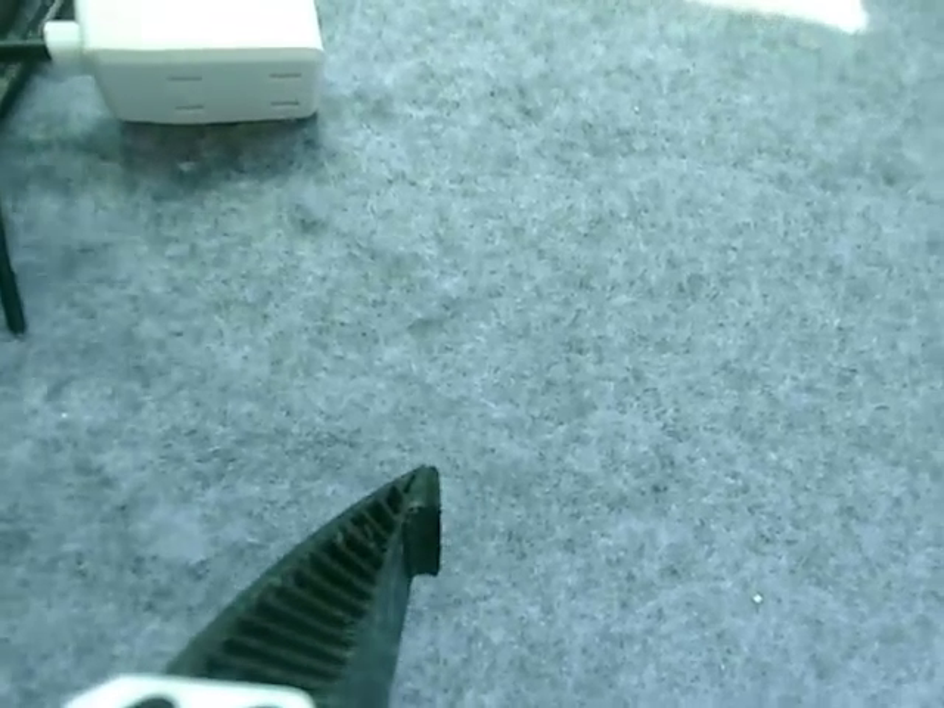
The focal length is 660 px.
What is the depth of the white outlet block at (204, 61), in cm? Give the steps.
Physical span ≈ 5.6 cm
Endpoints: (56, 61), (320, 61)
Apparent span = 320 − 56 = 264 px
Distance from the camera = focal length × physical span / apparent span = 660 × 5.6 / 264 = 14.0 cm
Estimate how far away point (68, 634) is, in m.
0.132
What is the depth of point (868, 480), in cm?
17.0
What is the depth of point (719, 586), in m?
0.156
